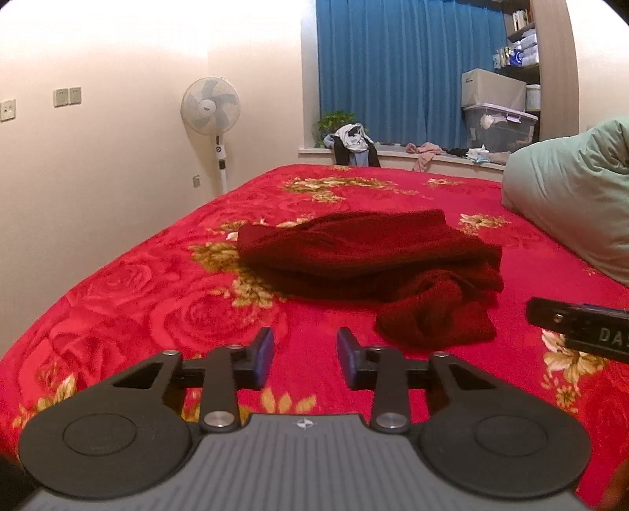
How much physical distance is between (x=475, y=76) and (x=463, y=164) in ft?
2.661

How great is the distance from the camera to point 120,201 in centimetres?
139.5

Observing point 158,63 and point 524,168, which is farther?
point 158,63

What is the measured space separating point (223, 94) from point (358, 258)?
1.858m

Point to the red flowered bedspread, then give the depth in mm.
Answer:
[157,298], 460 mm

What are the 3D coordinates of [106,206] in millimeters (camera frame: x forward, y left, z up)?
(1290, 1076, 303)

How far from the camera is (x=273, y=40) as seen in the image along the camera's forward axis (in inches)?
68.37

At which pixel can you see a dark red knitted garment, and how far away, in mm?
[377,271], 415 mm

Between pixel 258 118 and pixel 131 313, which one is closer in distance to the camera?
pixel 131 313

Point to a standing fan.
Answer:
(212,117)

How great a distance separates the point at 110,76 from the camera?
1070mm

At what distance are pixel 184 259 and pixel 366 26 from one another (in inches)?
108.99

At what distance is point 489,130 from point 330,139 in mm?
1245

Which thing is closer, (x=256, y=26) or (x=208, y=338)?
(x=208, y=338)

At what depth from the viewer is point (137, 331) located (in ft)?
1.230

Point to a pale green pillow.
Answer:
(578, 196)

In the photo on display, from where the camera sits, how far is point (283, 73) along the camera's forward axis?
1839mm

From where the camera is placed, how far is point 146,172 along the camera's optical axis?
155.3 centimetres

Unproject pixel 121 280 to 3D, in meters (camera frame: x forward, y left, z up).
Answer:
(0.514, 0.378, -0.034)

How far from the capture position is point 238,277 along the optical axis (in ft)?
1.746

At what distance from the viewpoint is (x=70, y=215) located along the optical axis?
1067 millimetres
